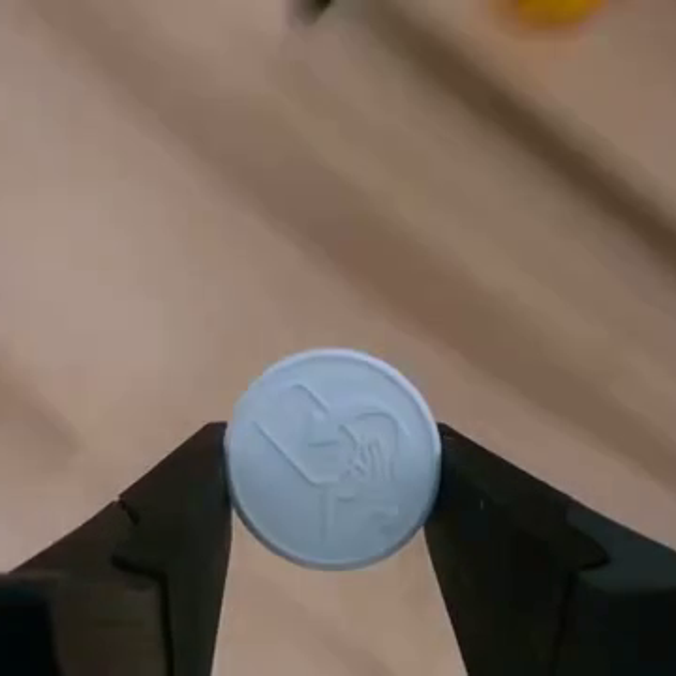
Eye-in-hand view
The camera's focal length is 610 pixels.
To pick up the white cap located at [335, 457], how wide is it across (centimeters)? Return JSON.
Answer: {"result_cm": 3.2}
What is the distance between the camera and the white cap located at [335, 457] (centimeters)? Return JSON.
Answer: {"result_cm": 8.9}
